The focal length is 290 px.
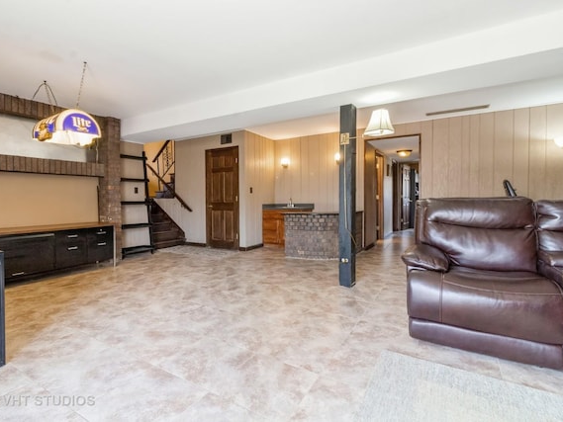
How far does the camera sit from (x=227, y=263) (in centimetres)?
515

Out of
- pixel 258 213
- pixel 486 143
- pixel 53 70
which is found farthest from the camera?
pixel 258 213

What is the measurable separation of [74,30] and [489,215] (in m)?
4.11

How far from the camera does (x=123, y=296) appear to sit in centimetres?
332

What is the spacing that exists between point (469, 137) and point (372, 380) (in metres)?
4.94

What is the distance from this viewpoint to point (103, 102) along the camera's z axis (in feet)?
14.4

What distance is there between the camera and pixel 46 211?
454 centimetres

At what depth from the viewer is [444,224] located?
2.86m

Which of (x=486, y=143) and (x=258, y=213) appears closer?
(x=486, y=143)

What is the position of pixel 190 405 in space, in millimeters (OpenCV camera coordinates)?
(-497, 1059, 1560)

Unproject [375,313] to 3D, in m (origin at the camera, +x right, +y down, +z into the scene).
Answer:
(0.91, 1.01, 2.88)

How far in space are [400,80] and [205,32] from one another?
78.7 inches

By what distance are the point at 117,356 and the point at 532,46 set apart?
13.6ft

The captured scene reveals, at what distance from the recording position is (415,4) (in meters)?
2.33

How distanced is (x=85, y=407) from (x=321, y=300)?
2.27 metres

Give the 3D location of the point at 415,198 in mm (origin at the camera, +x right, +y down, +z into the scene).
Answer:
(5422, -524, 12083)

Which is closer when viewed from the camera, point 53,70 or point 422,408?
point 422,408

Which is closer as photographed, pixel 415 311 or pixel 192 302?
pixel 415 311

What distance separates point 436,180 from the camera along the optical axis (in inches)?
215

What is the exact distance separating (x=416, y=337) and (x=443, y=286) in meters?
0.47

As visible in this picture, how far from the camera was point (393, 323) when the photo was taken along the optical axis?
2.65m

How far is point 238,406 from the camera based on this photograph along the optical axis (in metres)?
1.56

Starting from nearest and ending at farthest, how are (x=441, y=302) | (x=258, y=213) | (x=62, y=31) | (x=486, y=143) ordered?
(x=441, y=302) < (x=62, y=31) < (x=486, y=143) < (x=258, y=213)
